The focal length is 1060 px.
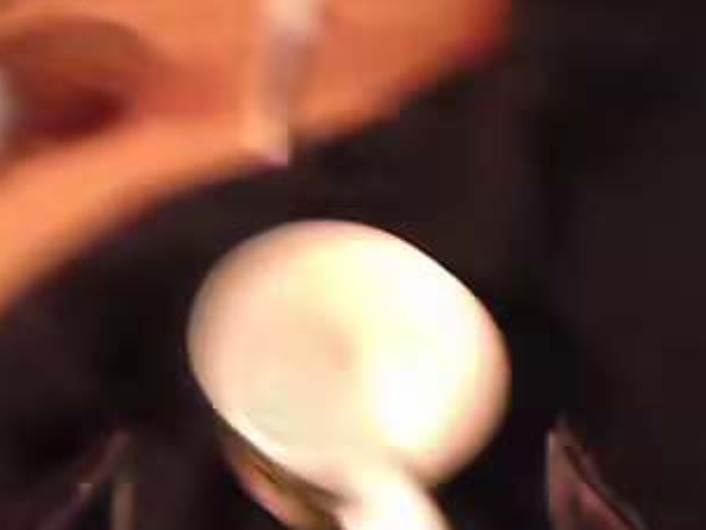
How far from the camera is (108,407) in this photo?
35.8 centimetres

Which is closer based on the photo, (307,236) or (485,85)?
(307,236)

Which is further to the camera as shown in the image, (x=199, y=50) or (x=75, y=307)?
(x=199, y=50)

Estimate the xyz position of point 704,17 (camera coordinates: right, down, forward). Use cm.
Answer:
(15.5, -11.0, 48.0)

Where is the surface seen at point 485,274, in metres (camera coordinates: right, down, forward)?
(0.051, 0.003, 0.415)

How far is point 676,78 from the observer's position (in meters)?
0.47

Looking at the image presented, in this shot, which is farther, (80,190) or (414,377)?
(80,190)

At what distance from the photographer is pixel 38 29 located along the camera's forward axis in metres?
0.49

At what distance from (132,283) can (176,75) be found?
0.453 feet

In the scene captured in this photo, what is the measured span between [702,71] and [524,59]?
0.09 meters

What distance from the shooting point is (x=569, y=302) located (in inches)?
16.64

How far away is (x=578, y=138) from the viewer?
45.1 cm

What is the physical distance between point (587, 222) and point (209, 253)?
0.516 ft

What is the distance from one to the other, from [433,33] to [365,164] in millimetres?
97

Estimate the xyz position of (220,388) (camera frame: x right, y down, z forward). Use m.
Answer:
(-0.039, 0.037, 0.314)

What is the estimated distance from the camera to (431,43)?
0.50 m

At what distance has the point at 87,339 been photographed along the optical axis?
0.37 metres

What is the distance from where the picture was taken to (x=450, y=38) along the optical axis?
50.5 cm

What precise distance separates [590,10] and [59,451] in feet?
0.97

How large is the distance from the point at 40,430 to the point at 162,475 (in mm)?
46

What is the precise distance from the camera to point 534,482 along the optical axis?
1.256 ft
